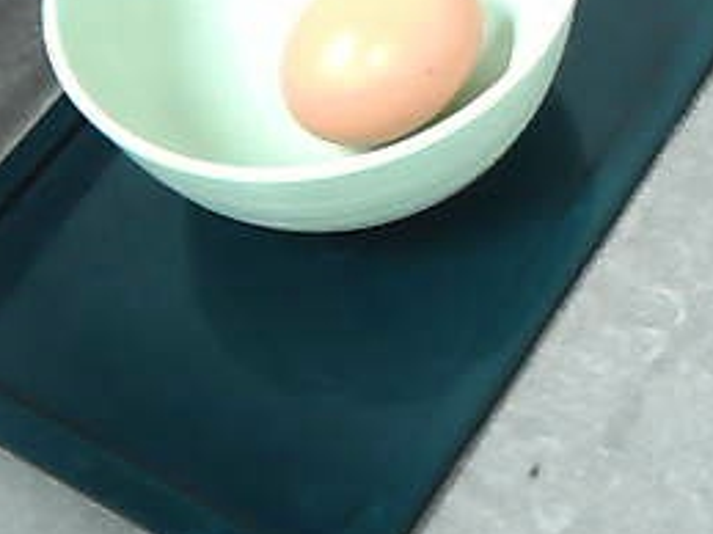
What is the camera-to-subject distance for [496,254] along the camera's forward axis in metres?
0.33

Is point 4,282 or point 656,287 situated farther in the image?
point 4,282

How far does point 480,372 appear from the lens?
31.1cm

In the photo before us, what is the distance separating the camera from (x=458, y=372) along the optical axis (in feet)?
1.03

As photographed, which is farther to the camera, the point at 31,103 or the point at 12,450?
the point at 31,103

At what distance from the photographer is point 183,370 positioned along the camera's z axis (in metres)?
0.33

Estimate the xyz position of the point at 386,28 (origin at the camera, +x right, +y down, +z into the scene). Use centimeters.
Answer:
(0.8, -6.0, 32.7)

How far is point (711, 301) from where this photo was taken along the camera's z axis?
315 millimetres

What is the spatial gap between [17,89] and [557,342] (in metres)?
0.19

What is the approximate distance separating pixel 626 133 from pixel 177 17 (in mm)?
127

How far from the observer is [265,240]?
0.35 meters

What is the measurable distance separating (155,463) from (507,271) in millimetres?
103

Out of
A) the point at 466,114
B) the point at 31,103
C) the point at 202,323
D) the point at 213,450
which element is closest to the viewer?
the point at 466,114

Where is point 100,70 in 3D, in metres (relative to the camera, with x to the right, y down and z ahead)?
(-0.062, -0.048, 0.325)

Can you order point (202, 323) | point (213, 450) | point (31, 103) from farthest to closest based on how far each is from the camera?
point (31, 103), point (202, 323), point (213, 450)

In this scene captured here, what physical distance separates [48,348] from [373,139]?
0.10 meters

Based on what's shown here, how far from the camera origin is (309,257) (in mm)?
344

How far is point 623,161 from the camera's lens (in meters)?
0.34

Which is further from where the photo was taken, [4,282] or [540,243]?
[4,282]

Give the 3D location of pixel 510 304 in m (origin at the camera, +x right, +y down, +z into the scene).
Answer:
(0.040, 0.009, 0.321)

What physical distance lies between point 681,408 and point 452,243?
0.08m

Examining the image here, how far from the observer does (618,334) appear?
316 mm
